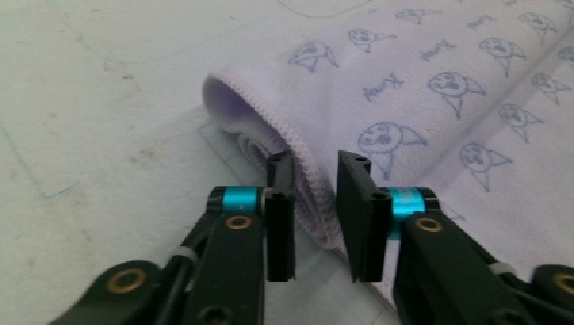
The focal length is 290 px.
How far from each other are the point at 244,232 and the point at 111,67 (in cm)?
15.2

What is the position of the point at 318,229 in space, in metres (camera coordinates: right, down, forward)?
(0.012, 0.026, 0.114)

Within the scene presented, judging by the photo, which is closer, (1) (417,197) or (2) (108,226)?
(1) (417,197)

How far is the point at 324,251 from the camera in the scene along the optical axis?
125 mm

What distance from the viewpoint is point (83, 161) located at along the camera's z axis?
13.4 cm

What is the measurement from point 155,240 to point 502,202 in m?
0.17

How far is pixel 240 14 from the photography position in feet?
0.69

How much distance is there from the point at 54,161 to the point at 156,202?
0.168ft

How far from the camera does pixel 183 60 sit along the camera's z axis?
0.582 feet

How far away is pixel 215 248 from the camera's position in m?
0.06

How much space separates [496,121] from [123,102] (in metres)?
0.22

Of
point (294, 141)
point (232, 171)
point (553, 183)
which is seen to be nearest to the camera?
point (294, 141)

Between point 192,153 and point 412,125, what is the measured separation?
0.10 m

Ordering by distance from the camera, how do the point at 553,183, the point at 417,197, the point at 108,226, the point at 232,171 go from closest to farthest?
the point at 417,197
the point at 108,226
the point at 232,171
the point at 553,183

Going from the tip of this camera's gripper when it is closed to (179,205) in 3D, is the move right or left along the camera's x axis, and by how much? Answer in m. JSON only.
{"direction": "left", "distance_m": 0.057}

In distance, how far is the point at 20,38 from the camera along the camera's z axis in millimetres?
168

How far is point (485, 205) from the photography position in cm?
14.5

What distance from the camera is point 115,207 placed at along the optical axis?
0.13 m

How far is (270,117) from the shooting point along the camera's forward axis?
0.10m

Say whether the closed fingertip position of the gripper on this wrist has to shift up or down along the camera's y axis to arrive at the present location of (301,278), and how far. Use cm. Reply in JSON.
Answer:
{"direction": "down", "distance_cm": 4.1}

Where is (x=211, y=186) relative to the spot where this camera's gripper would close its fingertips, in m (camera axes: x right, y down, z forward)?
(-0.045, 0.004, 0.024)

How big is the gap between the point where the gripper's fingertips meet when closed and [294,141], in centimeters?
2.1

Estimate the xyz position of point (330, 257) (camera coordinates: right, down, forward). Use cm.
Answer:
(1.9, 4.1, 12.7)

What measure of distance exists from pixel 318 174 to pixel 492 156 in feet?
0.41

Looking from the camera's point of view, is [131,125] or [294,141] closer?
[294,141]

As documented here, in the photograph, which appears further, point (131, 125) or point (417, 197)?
point (131, 125)

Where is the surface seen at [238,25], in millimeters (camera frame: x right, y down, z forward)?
(-33, -95, 203)
